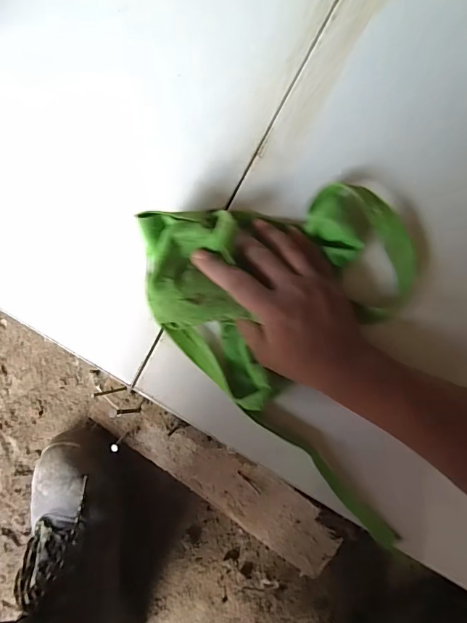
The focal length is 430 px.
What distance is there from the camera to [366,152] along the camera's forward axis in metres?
0.38

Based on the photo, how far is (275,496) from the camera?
452 millimetres

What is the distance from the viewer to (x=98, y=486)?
0.45 meters

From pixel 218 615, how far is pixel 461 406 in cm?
37.8

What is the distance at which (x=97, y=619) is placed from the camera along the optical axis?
43.0 cm

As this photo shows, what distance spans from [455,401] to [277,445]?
0.520 feet

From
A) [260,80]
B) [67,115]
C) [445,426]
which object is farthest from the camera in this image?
[67,115]

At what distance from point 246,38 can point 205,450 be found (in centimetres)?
40.9

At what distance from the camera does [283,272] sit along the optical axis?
0.35m

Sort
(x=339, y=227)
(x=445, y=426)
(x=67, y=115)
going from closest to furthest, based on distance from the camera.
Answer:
1. (x=445, y=426)
2. (x=339, y=227)
3. (x=67, y=115)

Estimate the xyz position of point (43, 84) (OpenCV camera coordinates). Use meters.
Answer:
(-0.197, -0.235, 0.444)

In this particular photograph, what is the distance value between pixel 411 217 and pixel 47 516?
47.1 cm

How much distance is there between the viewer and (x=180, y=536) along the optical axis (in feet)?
1.63

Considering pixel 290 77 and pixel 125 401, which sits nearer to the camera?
pixel 290 77

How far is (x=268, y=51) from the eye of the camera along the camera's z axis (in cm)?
39.1

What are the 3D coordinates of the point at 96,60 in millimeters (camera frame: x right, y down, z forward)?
(-135, -247, 423)

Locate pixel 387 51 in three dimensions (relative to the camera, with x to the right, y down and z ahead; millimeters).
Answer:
(136, -229, 378)

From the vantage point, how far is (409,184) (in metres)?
0.38

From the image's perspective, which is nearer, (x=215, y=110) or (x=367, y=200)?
(x=367, y=200)

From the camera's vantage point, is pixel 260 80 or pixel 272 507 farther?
pixel 272 507

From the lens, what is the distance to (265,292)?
0.34m

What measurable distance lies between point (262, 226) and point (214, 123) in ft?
0.37

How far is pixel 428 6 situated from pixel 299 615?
62.3 cm
